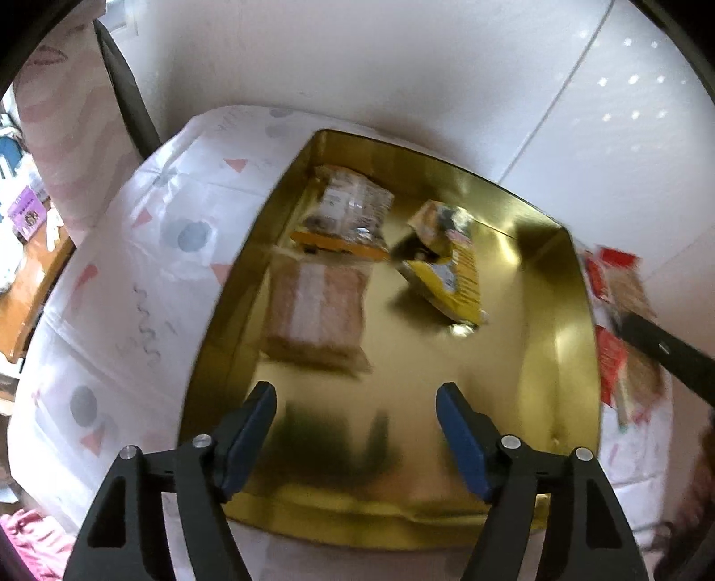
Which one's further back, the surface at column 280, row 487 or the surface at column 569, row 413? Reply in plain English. Of the surface at column 280, row 487 and the surface at column 569, row 413, the one with the larger depth is the surface at column 569, row 413.
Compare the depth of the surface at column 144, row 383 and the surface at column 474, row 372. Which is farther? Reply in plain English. Given the surface at column 144, row 383 and the surface at column 474, row 372, the farther one from the lens is the surface at column 474, row 372.
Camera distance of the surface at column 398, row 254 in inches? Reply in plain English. The range from the camera to the surface at column 398, row 254 is 9 inches.
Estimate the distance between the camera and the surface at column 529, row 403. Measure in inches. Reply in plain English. The camera sees the surface at column 529, row 403 at a depth of 8 inches.
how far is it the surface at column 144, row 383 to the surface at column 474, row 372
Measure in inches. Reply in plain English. The distance of the surface at column 144, row 383 from the surface at column 474, row 372 is about 10 inches.
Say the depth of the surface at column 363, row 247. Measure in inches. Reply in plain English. The distance from the camera to the surface at column 363, row 247 is 8 inches.
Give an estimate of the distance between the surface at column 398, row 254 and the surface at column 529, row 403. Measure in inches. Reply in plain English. Going straight from the surface at column 398, row 254 to the surface at column 529, row 403 covers 7 inches.
